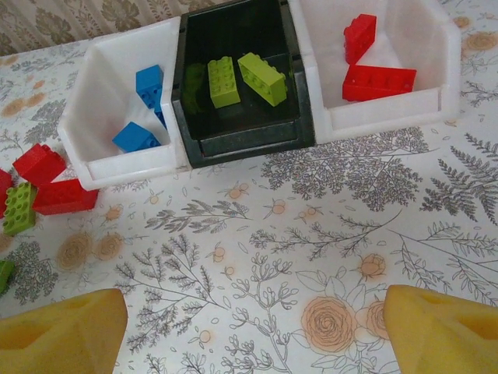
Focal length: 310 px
From the tips of the fingers, how far is it to the containers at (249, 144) (centimetres)?

20.5 centimeters

